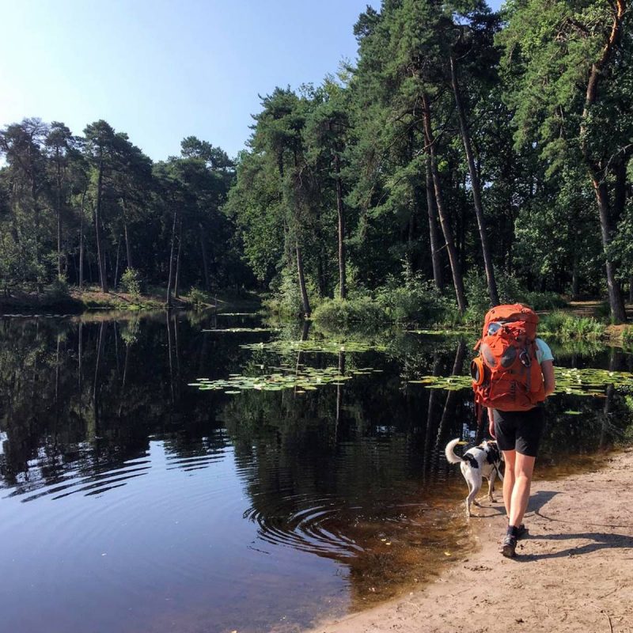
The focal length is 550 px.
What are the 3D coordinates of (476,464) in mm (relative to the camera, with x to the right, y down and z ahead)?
(1675, 1551, 5762)

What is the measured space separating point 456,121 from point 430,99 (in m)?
4.57

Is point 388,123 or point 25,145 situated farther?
point 25,145

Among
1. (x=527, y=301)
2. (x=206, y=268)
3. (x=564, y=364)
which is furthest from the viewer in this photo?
(x=206, y=268)

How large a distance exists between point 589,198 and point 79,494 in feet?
85.9

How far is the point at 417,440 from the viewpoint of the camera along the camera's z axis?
8.83m

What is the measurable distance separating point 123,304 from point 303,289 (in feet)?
75.3

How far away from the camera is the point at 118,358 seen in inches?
741

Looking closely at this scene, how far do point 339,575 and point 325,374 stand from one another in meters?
10.1

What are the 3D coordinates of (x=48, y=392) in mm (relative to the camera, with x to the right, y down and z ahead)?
(-6304, 1778, 12969)

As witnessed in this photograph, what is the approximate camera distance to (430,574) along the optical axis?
4.46m

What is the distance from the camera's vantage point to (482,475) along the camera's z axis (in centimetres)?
591

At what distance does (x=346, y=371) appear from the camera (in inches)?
606

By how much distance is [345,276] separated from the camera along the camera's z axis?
38000 millimetres

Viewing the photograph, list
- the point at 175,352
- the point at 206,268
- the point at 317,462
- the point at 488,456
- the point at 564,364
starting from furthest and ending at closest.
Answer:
the point at 206,268
the point at 175,352
the point at 564,364
the point at 317,462
the point at 488,456

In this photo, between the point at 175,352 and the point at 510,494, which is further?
the point at 175,352

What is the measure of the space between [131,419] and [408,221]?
32060 mm

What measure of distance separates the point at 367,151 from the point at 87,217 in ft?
133

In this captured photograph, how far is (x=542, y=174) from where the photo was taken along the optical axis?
32812 mm

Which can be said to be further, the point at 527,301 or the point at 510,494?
the point at 527,301

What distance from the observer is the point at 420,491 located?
6586mm

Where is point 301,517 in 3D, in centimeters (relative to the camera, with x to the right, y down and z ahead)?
(-16, 212, 583)

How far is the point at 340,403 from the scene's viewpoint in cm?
1145
